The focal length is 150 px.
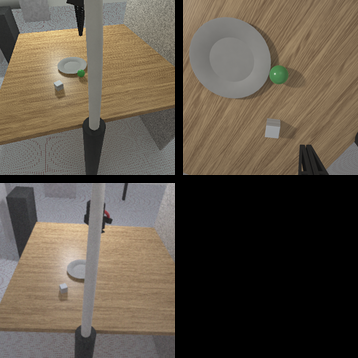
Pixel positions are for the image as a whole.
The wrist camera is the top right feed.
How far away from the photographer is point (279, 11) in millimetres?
303

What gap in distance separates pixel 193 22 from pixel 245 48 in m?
0.121

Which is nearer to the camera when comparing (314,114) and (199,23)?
(199,23)

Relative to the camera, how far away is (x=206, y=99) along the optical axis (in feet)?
1.241

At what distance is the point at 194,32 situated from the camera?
1.069 ft

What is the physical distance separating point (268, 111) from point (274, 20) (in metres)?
0.218

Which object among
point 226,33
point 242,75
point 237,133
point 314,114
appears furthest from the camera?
point 237,133

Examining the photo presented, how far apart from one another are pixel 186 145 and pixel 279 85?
317 millimetres

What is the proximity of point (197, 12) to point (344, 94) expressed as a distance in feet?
1.255

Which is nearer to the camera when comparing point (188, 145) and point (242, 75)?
point (242, 75)

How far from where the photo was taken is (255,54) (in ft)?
1.077

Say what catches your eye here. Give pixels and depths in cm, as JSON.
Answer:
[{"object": "ball", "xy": [279, 74], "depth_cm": 30.5}, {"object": "cube", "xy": [272, 128], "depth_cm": 35.9}, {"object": "plate", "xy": [230, 57], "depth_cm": 33.6}]

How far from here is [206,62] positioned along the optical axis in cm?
34.0

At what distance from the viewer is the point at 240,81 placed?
353 mm

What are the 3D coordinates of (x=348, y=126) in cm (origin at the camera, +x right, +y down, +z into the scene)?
(21.4, 10.6, 38.8)

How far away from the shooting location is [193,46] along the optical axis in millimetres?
322

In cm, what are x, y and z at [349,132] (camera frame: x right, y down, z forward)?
(22.1, 12.5, 39.4)

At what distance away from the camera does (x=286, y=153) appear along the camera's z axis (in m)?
0.427
